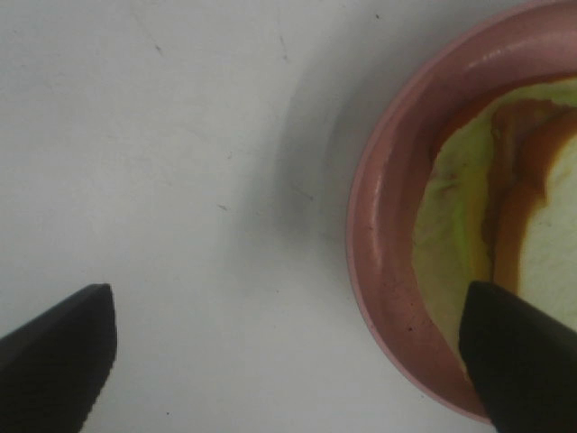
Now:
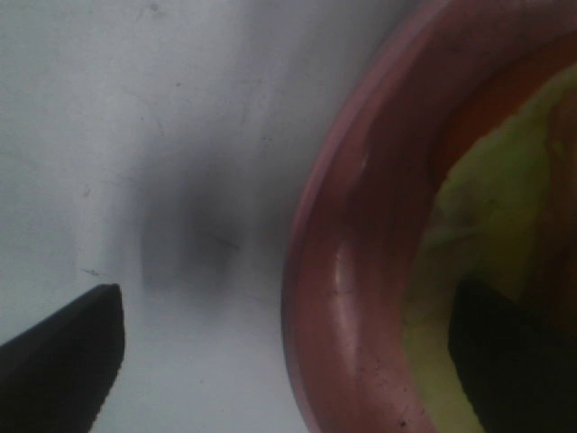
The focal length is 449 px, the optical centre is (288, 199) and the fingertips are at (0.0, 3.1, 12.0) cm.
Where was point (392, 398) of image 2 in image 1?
[403, 309]
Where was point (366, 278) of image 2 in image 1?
[389, 216]
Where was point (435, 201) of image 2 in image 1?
[434, 164]
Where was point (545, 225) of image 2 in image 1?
[493, 174]
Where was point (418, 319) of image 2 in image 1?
[423, 241]
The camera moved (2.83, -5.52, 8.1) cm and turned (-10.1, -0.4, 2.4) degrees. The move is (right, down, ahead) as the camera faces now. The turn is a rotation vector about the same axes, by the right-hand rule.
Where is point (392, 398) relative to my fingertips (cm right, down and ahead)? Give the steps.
Same point in image 1: (403, 309)
Lens distortion: small
Without the rotation = (403, 309) rotated by (10.1, 0.4, -2.4) degrees = (406, 223)
Shift in y = 223 − 398 = -175 px
Pixels from centre = 223 − 199 = 24 px
Depth = (focal length × move down − pixels from centre × move ahead) / shift = (449 × (-5.52) − 24 × 8.1) / (-175) = (-2478.48 − 194.4) / (-175) = -2672.88 / (-175) = 15.3 cm
Right of the camera = (x − centre x) × depth / focal length = (392 − 288) × 15.3 / 449 = 3.5 cm
Down from the camera = (y − centre y) × depth / focal length = (398 − 199) × 15.3 / 449 = 6.8 cm
Offset = (right, down, depth) − fingertips = (3.5, 6.8, 15.3) − (0.0, 3.1, 12.0) = (3.5, 3.7, 3.3) cm
Would closing now pinch that exact spot? no
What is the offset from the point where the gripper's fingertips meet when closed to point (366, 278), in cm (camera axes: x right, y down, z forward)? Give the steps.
Same point in image 1: (389, 216)
Lens distortion: small
Without the rotation = (389, 216) rotated by (10.1, 0.4, -2.4) degrees = (392, 132)
Shift in y = 132 − 278 = -146 px
Pixels from centre = 132 − 199 = -67 px
Depth = (focal length × move down − pixels from centre × move ahead) / shift = (449 × (-5.52) − (-67) × 8.1) / (-146) = (-2478.48 − (-542.7)) / (-146) = -1935.78 / (-146) = 13.3 cm
Right of the camera = (x − centre x) × depth / focal length = (366 − 288) × 13.3 / 449 = 2.3 cm
Down from the camera = (y − centre y) × depth / focal length = (278 − 199) × 13.3 / 449 = 2.3 cm
Offset = (right, down, depth) − fingertips = (2.3, 2.3, 13.3) − (0.0, 3.1, 12.0) = (2.3, -0.8, 1.3) cm
Would closing now pinch that exact spot? maybe
